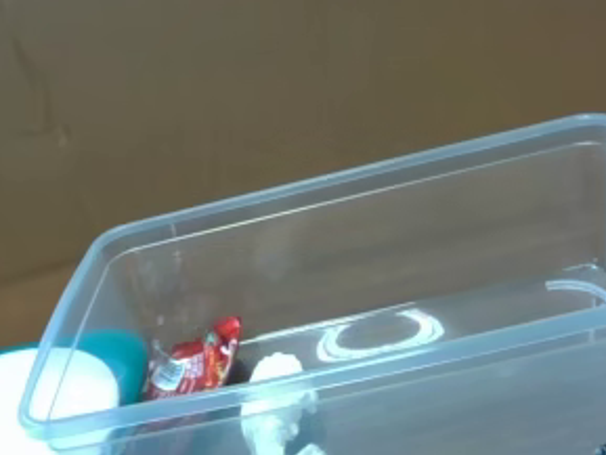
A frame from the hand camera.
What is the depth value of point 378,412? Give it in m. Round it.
0.27

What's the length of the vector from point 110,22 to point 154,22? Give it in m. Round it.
0.04

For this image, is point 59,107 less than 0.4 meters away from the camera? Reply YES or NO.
NO.

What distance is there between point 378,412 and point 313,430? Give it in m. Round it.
0.03

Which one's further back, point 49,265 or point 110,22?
point 49,265

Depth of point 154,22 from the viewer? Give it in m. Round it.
0.55

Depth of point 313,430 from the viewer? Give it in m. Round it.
0.27

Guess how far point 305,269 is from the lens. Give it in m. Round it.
0.45

